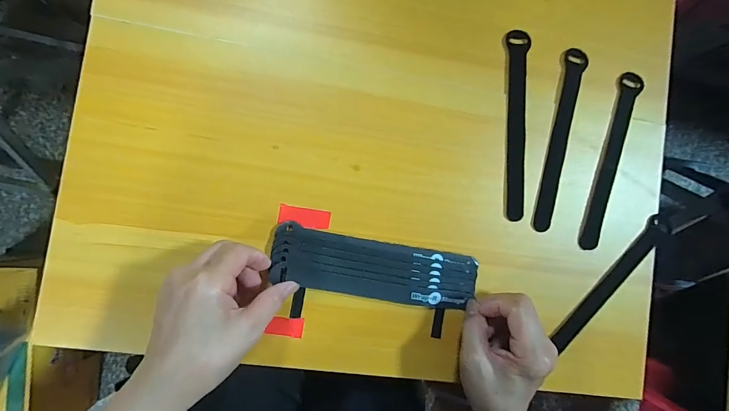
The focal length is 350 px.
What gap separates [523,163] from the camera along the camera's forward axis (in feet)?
1.178

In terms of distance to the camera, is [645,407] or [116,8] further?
[645,407]

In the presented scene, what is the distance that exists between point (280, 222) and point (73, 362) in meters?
0.708

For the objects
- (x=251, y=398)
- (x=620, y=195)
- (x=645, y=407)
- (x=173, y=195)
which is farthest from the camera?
(x=645, y=407)

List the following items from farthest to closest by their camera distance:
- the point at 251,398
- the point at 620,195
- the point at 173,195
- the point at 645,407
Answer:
the point at 645,407
the point at 251,398
the point at 620,195
the point at 173,195

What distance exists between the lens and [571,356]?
1.327 ft

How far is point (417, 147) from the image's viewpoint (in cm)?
35.7

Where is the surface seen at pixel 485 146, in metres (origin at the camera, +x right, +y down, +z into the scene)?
(0.124, -0.060, 0.355)

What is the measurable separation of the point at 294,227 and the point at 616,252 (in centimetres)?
33.7

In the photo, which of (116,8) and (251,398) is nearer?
(116,8)

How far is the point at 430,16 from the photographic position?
36.6 cm

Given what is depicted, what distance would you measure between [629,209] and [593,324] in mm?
136

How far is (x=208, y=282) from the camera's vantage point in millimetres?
246

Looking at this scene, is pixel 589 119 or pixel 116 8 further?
pixel 589 119

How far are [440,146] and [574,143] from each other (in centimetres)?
14.0

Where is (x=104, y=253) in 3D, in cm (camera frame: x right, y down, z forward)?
(-23.2, 4.3, 30.9)

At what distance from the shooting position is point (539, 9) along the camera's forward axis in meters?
0.369

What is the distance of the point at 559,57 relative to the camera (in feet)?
1.215

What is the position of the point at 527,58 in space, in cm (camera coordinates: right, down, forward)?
(17.2, -15.5, 36.6)

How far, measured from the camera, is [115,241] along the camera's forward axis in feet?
1.020

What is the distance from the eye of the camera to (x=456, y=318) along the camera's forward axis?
344 millimetres

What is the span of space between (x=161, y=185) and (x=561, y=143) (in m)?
0.401

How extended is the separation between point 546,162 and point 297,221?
0.262 meters
